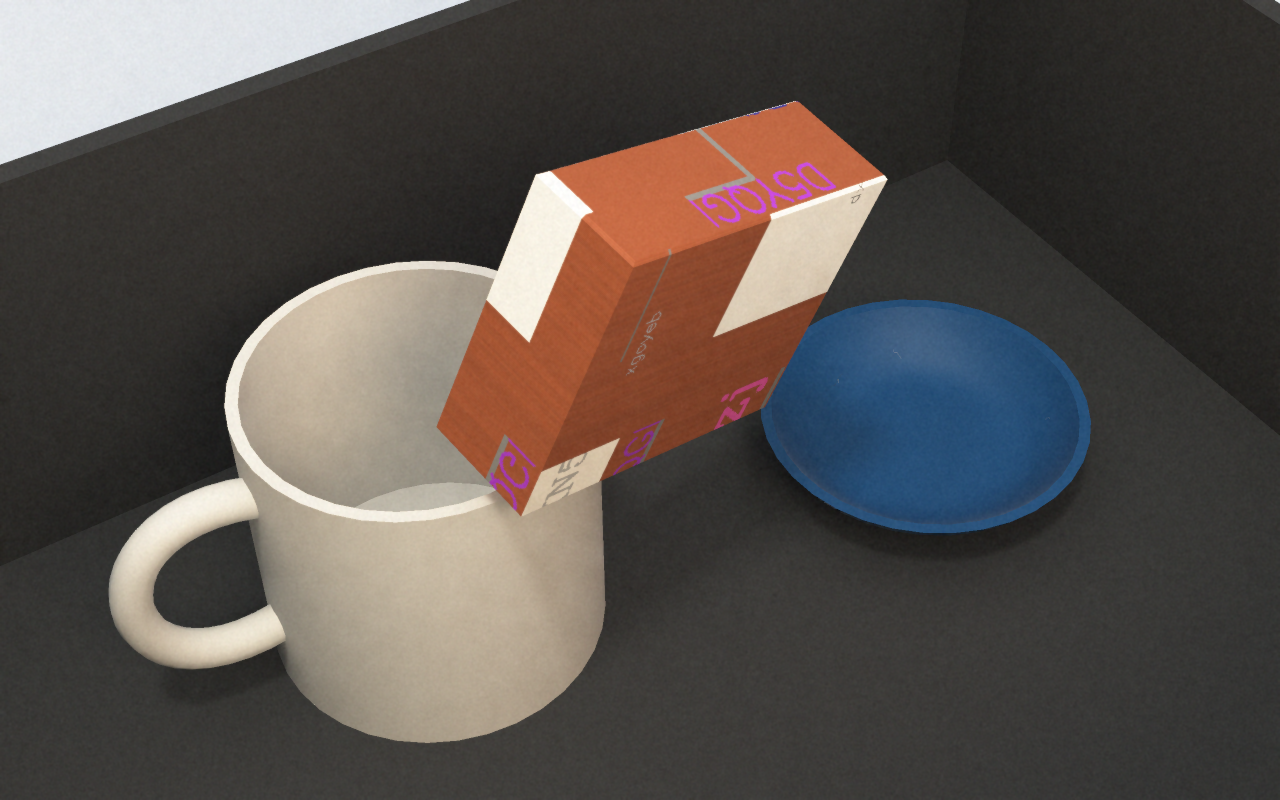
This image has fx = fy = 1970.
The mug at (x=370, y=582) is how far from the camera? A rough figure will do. 44 centimeters
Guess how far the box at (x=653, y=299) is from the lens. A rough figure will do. 38 centimeters
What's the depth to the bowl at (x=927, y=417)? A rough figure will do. 55 centimeters
